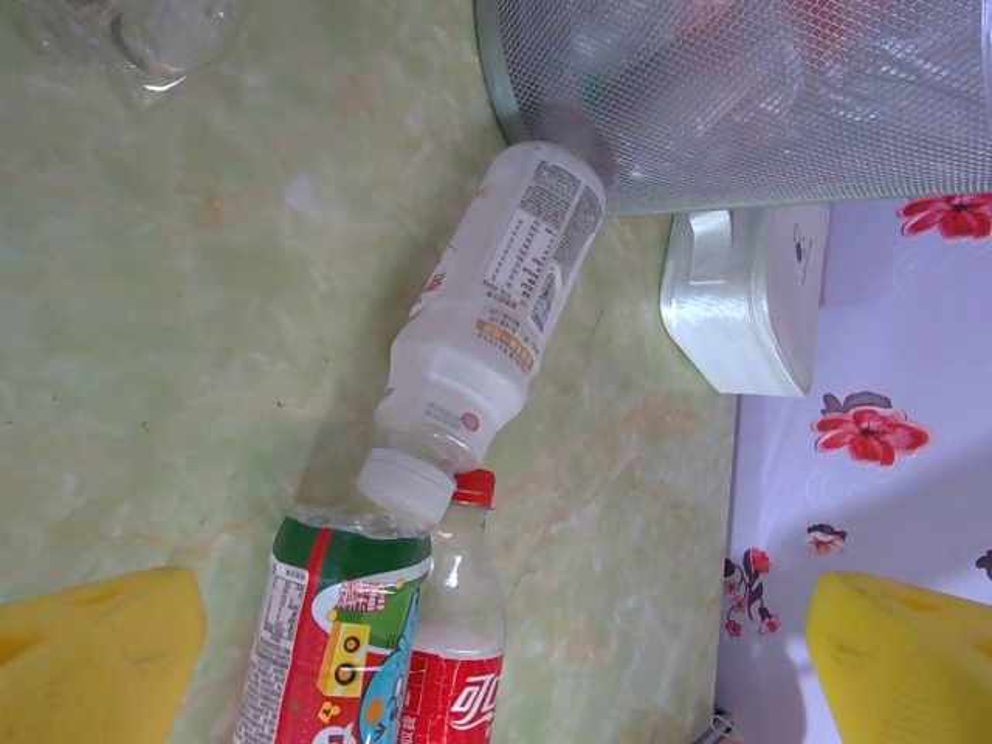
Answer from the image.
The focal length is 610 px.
Question: To place a cup beside the labelled bottle seen at (334, 636) on the side away from the white bottle seen at (496, 295), should it go left or right of the labelled bottle seen at (334, 636) in the image?
(1) left
(2) right
Answer: 1

Question: Scanning sideways across the image, starting from which edge, right or left, would the labelled bottle seen at (334, 636) turn up sooner?
(1) left
(2) right
Answer: 1

